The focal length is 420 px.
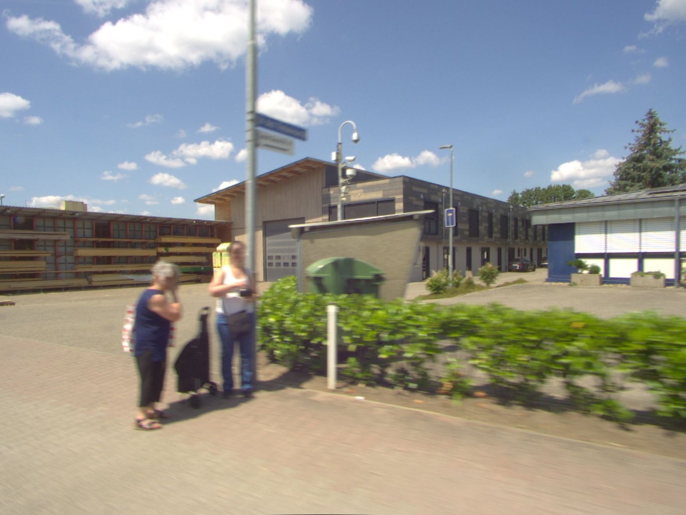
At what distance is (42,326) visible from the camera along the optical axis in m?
8.89

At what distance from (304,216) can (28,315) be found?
25.9 meters

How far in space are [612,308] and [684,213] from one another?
23.3 feet

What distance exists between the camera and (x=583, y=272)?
1842 centimetres

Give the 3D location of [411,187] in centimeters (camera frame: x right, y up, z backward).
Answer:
(494, 488, -3100)

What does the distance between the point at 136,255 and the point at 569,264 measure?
106 ft

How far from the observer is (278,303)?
5.47 metres

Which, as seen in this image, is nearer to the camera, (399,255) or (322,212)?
(399,255)

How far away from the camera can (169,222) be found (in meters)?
38.8

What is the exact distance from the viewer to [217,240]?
138 ft

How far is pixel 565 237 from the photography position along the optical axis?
1902 cm

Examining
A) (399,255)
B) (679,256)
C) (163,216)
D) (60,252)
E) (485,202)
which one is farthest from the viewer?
(485,202)

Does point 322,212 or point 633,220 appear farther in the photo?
point 322,212

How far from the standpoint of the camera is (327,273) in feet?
18.6

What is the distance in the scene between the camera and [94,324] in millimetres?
9428

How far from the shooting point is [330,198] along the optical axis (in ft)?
111

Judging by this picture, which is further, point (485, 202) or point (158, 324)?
point (485, 202)

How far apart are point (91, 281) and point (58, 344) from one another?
99.6ft

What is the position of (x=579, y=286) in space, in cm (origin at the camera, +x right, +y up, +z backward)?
(972, -114, -1791)

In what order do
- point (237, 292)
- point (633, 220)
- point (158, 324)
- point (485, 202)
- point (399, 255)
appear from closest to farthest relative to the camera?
1. point (158, 324)
2. point (237, 292)
3. point (399, 255)
4. point (633, 220)
5. point (485, 202)

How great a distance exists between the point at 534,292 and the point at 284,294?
41.5ft

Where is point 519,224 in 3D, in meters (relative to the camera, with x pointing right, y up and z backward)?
(20.95, 3.76, -51.53)

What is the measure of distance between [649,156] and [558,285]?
23365 millimetres
